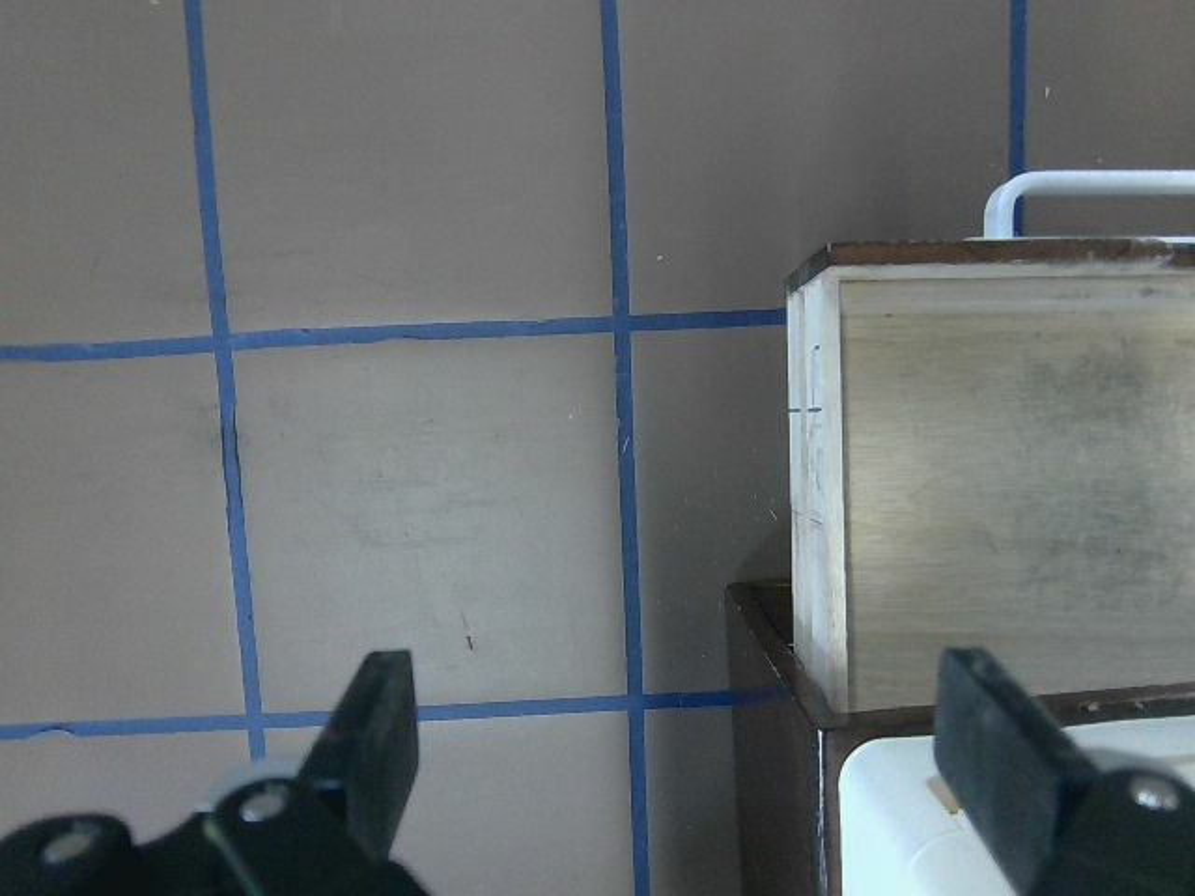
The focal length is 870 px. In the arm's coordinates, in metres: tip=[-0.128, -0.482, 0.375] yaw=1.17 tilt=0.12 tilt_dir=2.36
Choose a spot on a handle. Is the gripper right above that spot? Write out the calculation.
Handle: at (1039, 182)
Where the gripper would land: (619, 448)
Offset right in the picture ≈ 0.177 m
Offset up in the picture ≈ 0.127 m
Picture right, in the arm's axes = (cos(yaw), sin(yaw)) = (cos(1.17), sin(1.17)) = (0.390, 0.921)
Picture up, in the arm's axes = (-sin(yaw), cos(yaw)) = (-0.921, 0.390)
Move = offset right × picture right + offset up × picture up = 0.177 × (0.390, 0.921) + 0.127 × (-0.921, 0.390) = (-0.048, 0.213) m
New position = tip + move = (-0.128, -0.482) + (-0.048, 0.213) = (-0.176, -0.269) m
Distance to move = √((-0.048)² + 0.213²) = 0.218 m
Lined up (within 0.02 m)? 0.218 ≥ 0.02, so no
